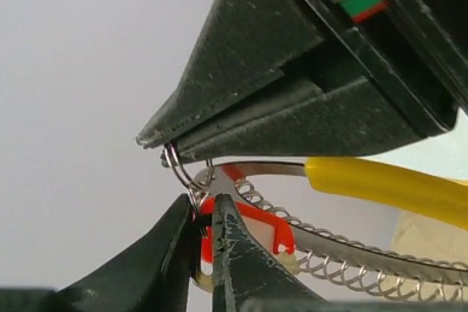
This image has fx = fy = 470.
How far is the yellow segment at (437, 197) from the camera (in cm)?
12.9
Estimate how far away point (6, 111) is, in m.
0.61
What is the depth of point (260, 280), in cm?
8.0
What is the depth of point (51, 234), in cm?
59.5
